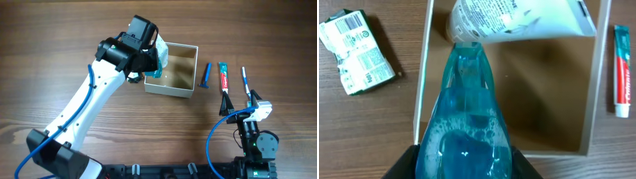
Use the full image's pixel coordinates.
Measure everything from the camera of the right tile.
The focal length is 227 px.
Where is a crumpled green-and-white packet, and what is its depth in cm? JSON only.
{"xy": [355, 51], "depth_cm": 25.1}
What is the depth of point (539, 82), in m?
0.336
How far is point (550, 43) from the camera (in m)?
0.332
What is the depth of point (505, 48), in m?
0.321
